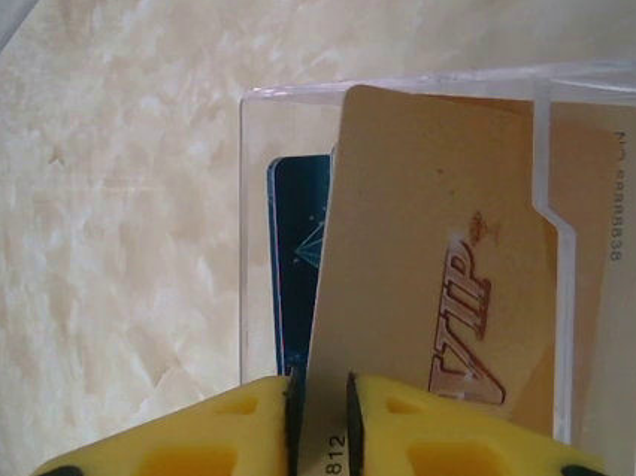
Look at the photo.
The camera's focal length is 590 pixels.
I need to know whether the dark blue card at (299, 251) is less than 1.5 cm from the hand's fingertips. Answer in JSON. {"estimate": false}
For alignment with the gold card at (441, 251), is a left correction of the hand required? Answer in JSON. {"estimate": false}
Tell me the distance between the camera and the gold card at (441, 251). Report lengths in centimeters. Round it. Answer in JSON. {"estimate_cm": 10}
